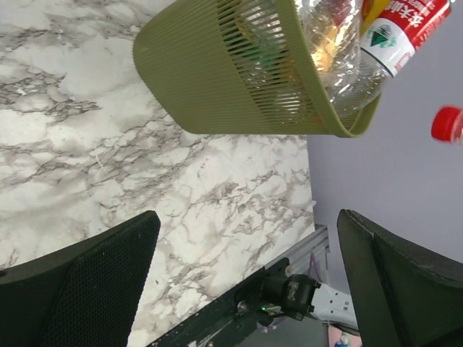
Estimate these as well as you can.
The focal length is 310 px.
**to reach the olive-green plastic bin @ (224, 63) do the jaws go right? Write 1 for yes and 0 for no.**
0

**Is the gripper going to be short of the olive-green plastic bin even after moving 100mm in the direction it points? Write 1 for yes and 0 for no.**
1

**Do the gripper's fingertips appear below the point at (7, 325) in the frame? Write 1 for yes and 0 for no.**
0

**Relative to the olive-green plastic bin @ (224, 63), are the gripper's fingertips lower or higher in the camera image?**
lower

